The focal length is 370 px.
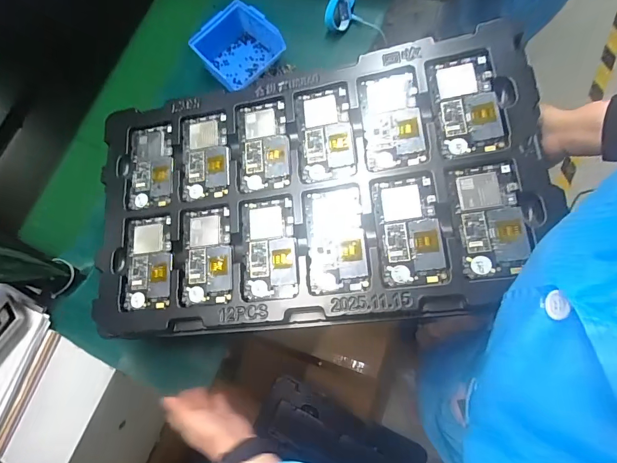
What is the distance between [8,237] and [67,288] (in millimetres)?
202

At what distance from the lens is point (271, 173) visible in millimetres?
480

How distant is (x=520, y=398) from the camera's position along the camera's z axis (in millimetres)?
248

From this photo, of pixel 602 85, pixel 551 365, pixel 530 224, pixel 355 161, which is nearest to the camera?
pixel 551 365

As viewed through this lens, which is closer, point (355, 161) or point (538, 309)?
point (538, 309)

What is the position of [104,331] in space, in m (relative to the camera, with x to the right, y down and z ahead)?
(-0.264, 0.130, 0.449)

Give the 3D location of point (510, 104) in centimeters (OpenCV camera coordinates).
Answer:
(22.5, -14.2, 44.1)

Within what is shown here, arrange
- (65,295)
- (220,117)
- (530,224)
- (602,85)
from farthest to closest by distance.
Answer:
(602,85), (65,295), (220,117), (530,224)

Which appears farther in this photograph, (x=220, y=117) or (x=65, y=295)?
(x=65, y=295)

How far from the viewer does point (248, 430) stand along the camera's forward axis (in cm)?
41.1

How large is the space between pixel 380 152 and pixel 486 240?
0.156m

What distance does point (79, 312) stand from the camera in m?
0.586

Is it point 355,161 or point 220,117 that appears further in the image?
point 220,117

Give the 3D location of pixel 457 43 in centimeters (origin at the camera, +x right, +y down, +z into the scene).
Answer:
(17.6, -22.4, 46.9)

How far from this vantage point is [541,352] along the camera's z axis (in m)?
0.251

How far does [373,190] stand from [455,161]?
3.76 inches

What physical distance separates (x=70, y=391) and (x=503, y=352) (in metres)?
0.695

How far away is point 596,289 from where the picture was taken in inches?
9.68

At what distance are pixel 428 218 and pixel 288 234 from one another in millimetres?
165

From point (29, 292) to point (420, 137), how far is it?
0.659 metres

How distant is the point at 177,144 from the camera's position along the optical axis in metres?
0.512

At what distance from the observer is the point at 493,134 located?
438mm

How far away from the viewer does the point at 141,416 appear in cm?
72.4
